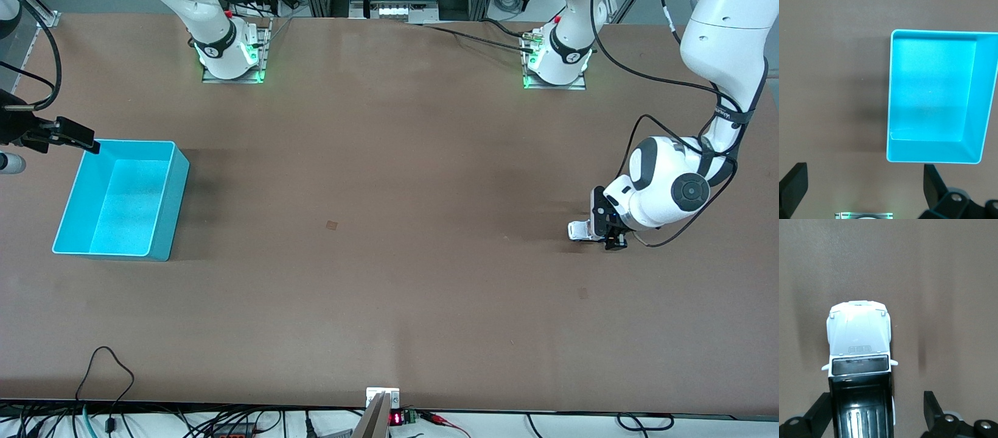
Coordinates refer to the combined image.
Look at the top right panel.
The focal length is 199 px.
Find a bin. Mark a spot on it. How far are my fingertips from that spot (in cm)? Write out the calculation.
Where the fingertips would meet: at (867, 169), depth ~ 16.4 cm
Bin: at (984, 101), depth ~ 48.4 cm
Ahead = object depth - fingertip depth = 48.4 - 16.4 = 32.0 cm
Right of the fingertips ~ 26.5 cm
Down from the fingertips ~ -4.9 cm
Straight-line distance = sqrt(ahead**2 + right**2 + down**2) = sqrt(32.0**2 + 26.5**2 + (-4.9)**2) = 41.8 cm
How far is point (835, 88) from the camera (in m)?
0.55
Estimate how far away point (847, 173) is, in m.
0.63
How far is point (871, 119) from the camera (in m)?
0.58
